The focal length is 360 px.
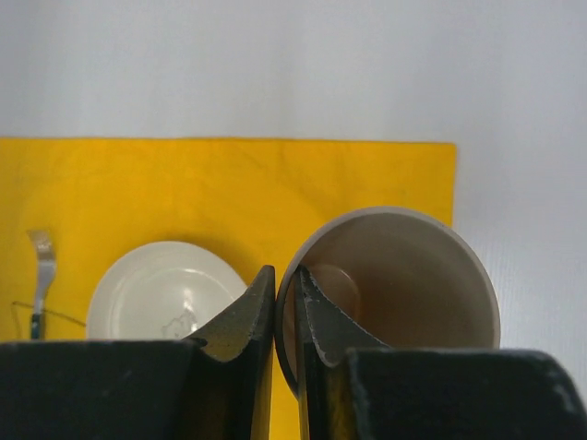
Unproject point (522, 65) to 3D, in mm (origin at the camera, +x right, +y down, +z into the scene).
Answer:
(205, -139, 320)

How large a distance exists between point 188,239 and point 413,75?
27.9cm

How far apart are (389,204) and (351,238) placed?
18.0 centimetres

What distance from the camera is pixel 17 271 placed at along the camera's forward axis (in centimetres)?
43.2

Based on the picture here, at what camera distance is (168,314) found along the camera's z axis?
1.270ft

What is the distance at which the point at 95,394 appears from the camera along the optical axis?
31mm

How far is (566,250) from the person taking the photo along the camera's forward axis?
12.22 inches

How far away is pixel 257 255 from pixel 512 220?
9.48 inches

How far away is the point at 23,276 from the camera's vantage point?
0.430m

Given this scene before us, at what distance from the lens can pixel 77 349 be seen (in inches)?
1.32

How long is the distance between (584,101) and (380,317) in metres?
0.278

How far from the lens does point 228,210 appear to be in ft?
1.234

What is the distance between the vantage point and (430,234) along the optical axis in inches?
6.23

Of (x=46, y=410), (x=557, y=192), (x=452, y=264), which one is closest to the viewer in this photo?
(x=46, y=410)

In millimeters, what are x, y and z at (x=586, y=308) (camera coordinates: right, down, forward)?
(252, 76, 306)

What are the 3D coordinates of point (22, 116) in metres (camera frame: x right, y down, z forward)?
(-0.328, -0.125, 0.435)

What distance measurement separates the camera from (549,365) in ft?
0.108

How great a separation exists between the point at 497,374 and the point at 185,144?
392 mm

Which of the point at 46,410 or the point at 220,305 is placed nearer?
the point at 46,410

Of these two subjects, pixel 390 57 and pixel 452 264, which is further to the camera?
pixel 390 57

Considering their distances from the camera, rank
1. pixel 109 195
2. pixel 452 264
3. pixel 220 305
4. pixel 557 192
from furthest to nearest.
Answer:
pixel 109 195 → pixel 220 305 → pixel 557 192 → pixel 452 264

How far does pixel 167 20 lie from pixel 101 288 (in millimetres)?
300

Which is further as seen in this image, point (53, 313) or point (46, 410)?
point (53, 313)
